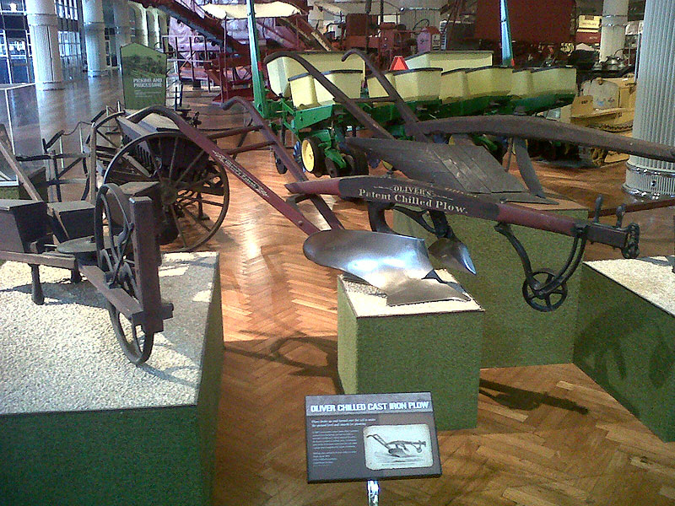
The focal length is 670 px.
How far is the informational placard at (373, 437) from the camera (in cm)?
156.2
